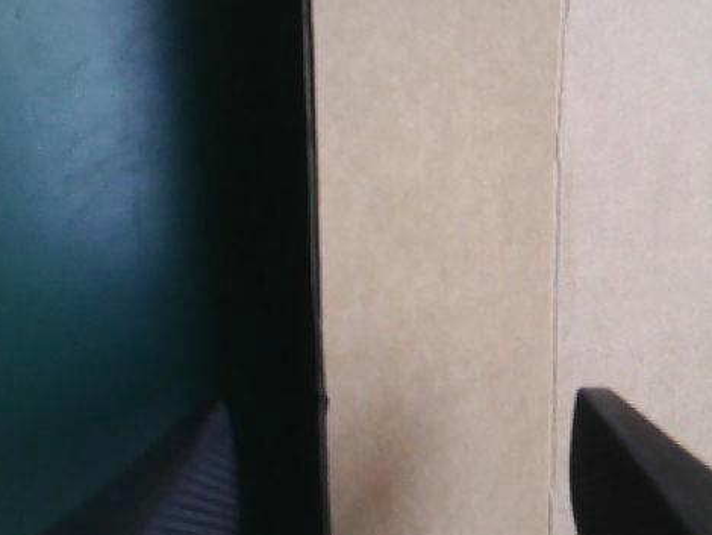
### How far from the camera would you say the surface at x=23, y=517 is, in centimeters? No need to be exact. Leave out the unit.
14

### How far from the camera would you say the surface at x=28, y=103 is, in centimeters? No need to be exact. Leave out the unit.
13

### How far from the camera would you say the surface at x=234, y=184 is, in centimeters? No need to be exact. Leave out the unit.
15

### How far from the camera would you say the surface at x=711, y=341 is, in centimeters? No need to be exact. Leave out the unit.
22

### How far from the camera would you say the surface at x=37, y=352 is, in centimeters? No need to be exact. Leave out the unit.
14

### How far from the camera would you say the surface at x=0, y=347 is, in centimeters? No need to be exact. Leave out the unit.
14

